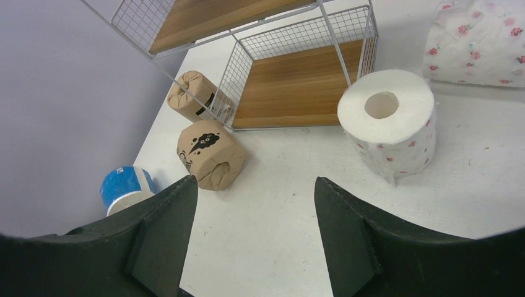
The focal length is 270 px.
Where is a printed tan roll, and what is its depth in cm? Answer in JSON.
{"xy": [212, 154], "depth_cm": 48.6}
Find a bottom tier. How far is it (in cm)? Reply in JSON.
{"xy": [296, 86], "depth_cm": 56.1}
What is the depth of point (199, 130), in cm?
53.7
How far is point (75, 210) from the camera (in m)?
0.705
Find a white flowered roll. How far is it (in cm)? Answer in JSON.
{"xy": [475, 49], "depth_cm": 32.8}
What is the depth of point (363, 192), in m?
0.411
